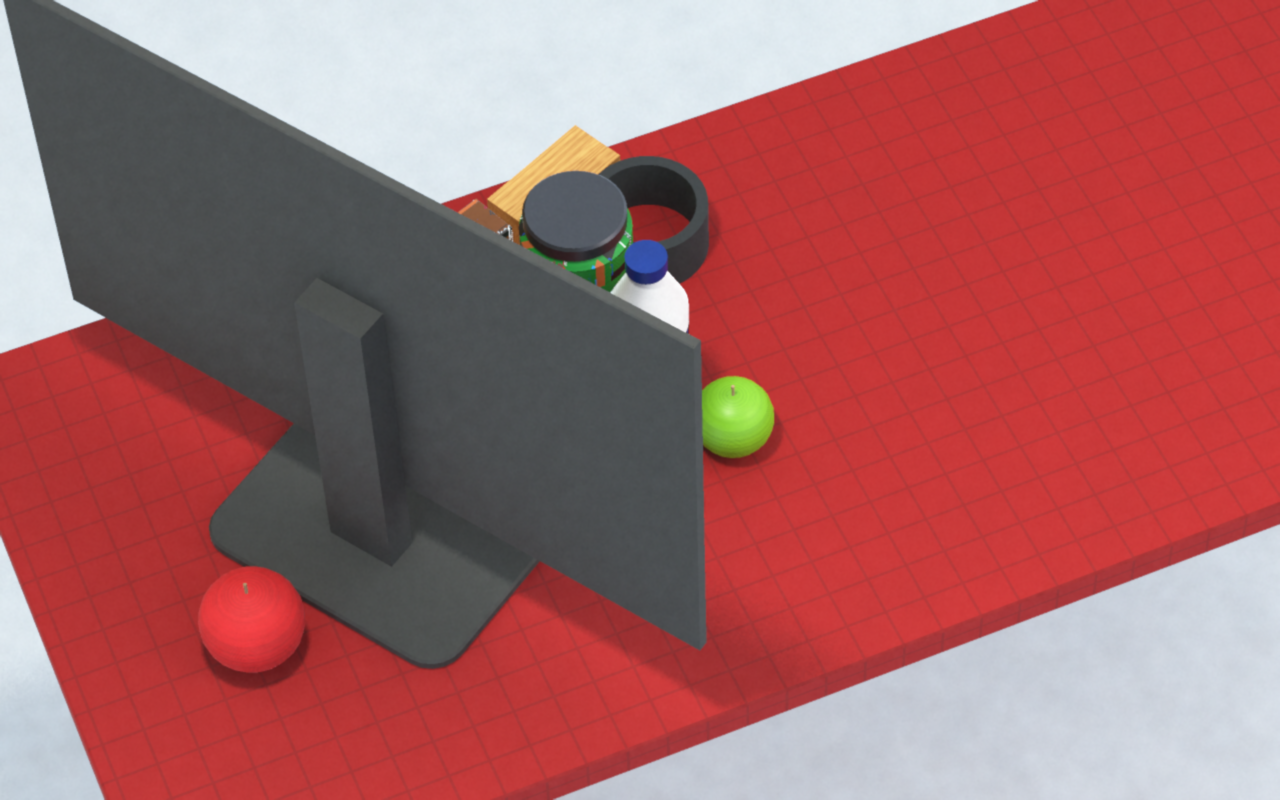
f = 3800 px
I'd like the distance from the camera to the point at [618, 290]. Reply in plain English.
8.8 feet from the camera.

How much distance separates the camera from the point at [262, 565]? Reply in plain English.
Estimated at 9.0 feet.

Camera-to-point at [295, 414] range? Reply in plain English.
Estimated at 8.9 feet.

